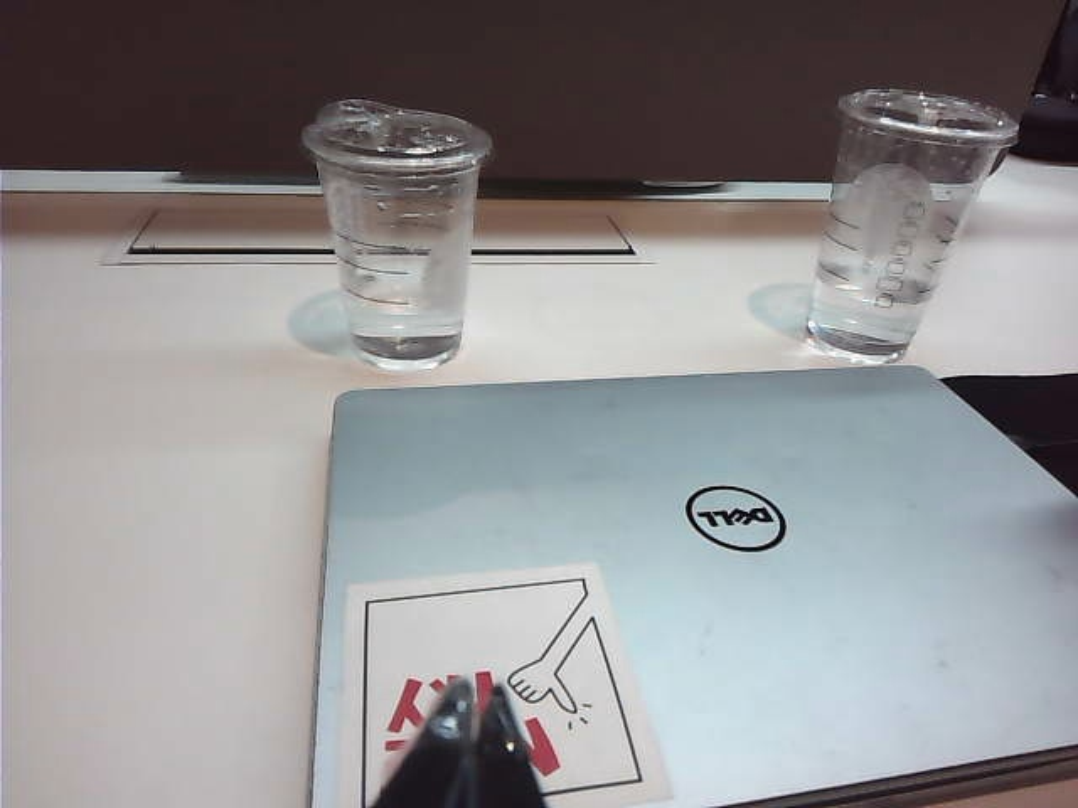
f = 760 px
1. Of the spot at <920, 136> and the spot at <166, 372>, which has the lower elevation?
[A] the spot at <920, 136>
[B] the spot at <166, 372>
B
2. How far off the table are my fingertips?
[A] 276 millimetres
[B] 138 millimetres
B
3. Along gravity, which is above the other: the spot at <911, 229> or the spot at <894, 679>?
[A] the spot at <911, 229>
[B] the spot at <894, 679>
A
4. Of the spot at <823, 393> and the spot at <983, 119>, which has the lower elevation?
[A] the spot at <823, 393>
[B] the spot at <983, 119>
A
